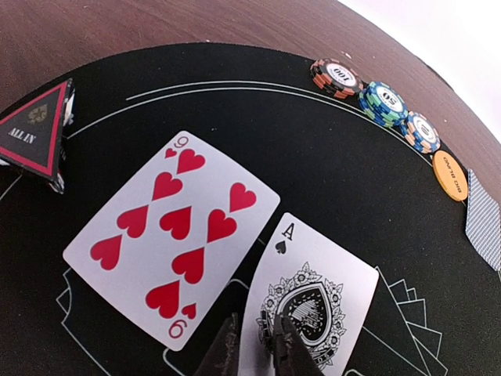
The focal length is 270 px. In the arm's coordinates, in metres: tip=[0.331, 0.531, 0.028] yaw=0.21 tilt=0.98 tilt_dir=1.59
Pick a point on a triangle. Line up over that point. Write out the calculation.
Triangle: pixel (30, 131)
Going straight down, the gripper lands at: (256, 328)
Gap right in the picture ~ -0.116 m
Gap up in the picture ~ 0.073 m
Picture right, in the arm's axes = (cos(yaw), sin(yaw)) = (cos(0.21), sin(0.21)) = (0.978, 0.208)
Picture up, in the arm's axes = (-sin(yaw), cos(yaw)) = (-0.208, 0.978)
Move = gap right * picture right + gap up * picture up = -0.116 * (0.978, 0.208) + 0.073 * (-0.208, 0.978) = (-0.129, 0.047) m
New position = tip + move = (0.331, 0.531) + (-0.129, 0.047) = (0.202, 0.578) m
Distance to move = sqrt((-0.129)**2 + 0.047**2) = 0.137 m
Lined up already (within 0.02 m)? 0.137 >= 0.02, so no
